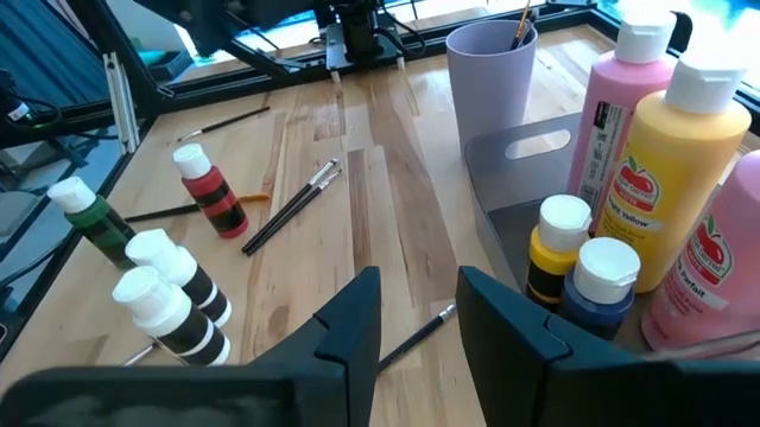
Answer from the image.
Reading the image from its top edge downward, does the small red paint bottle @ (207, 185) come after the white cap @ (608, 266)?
no
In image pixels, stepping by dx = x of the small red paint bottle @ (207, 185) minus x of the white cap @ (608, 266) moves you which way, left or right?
left
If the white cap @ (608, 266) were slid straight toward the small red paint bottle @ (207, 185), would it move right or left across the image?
left
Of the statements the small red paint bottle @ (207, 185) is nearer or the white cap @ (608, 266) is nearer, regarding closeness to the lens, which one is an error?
the small red paint bottle is nearer
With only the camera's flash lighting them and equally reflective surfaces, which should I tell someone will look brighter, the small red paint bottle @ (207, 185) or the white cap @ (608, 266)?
the white cap
